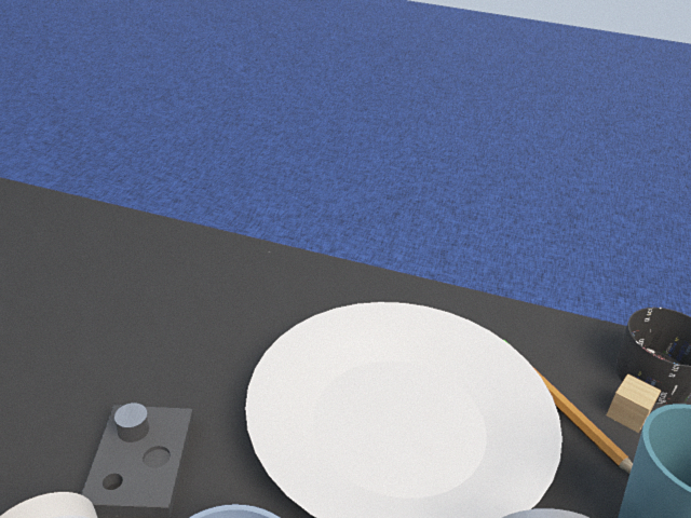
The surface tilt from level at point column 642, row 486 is 83°.
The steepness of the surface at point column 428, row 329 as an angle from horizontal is 29°.
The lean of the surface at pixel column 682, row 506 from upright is 7°.
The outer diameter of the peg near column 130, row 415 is 2 centimeters.
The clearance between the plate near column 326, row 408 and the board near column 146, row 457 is 4 centimeters.
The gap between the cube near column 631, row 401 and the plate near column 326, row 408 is 5 centimeters.
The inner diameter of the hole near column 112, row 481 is 1 centimeter.
